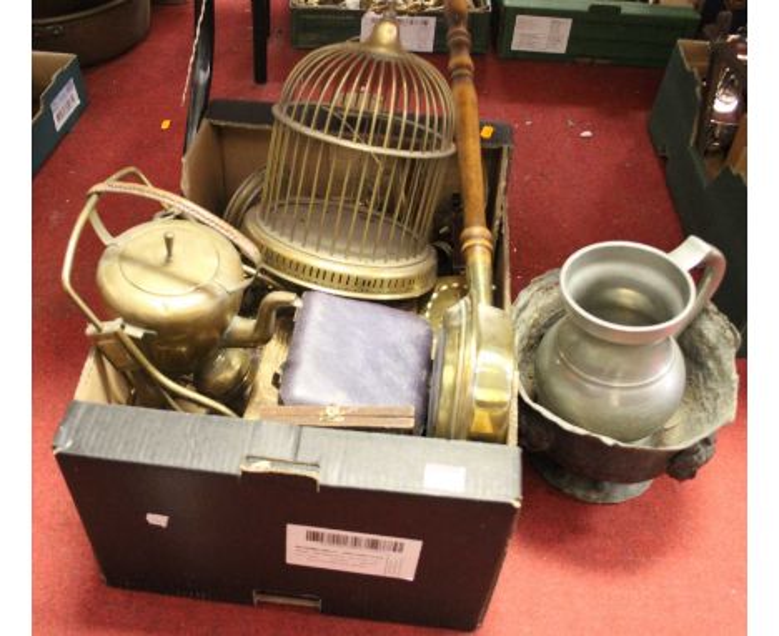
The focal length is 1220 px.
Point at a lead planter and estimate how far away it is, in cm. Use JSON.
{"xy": [606, 453], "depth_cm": 130.7}
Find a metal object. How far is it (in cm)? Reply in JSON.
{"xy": [357, 168], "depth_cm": 150.0}
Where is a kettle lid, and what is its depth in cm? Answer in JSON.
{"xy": [167, 257], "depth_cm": 120.8}
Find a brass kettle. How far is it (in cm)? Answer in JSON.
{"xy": [177, 285], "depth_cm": 120.4}
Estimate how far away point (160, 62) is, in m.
2.145
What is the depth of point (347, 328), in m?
1.295
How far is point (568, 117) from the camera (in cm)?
209.4
